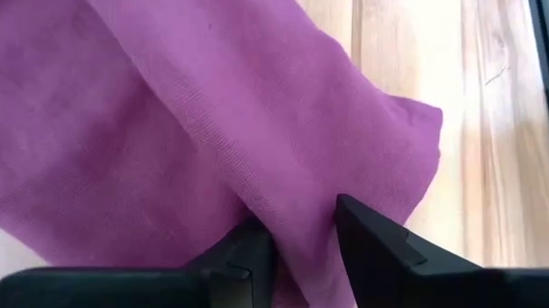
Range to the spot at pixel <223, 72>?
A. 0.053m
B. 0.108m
B. 0.108m

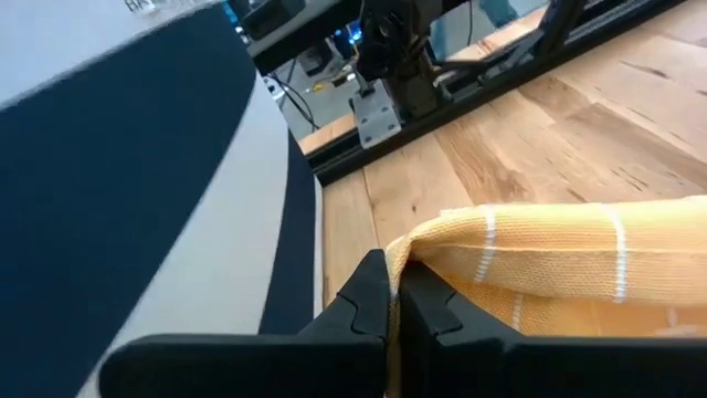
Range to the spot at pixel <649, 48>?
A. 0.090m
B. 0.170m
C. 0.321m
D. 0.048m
C. 0.321m

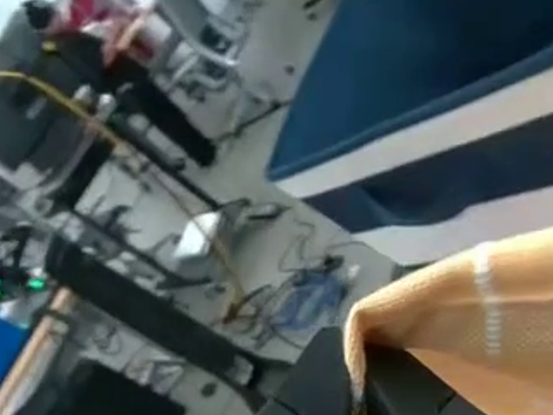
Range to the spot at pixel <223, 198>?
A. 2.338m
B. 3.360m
B. 3.360m

